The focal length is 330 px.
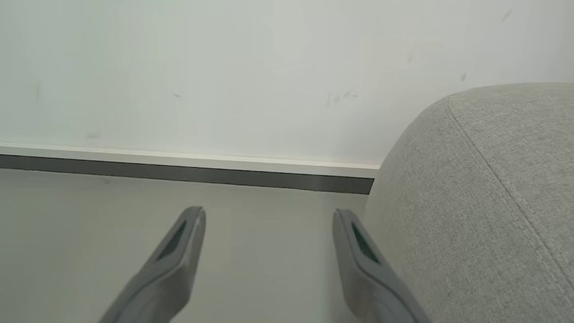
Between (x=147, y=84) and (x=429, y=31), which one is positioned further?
(x=147, y=84)

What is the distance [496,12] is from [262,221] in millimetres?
492

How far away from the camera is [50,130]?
66.1 centimetres

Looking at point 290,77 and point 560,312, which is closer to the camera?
point 560,312

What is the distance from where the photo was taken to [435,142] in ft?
0.911

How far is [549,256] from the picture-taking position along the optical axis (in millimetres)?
159

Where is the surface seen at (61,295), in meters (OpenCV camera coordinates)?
(-0.352, 0.207, 0.469)

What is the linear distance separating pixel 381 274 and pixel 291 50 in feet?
1.655

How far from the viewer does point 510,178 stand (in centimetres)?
20.4

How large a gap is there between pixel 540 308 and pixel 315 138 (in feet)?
1.637

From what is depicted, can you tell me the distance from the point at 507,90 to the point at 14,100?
80.9 cm

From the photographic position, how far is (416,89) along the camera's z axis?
56.1 centimetres

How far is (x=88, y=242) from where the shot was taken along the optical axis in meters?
0.560

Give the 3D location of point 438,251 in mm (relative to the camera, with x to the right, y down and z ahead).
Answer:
(101, 60, 216)

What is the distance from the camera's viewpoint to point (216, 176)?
68.9 cm

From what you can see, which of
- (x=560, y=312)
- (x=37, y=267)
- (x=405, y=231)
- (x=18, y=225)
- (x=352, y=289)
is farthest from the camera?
(x=18, y=225)

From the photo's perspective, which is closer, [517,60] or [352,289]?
[352,289]

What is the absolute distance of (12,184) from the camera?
681mm

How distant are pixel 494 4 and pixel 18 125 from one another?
884mm

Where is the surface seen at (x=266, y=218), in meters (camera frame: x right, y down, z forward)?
(-0.042, 0.110, 0.625)

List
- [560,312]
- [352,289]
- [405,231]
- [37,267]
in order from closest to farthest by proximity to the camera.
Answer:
1. [352,289]
2. [560,312]
3. [405,231]
4. [37,267]

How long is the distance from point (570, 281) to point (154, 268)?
0.179m

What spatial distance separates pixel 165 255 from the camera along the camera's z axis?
8.5 cm
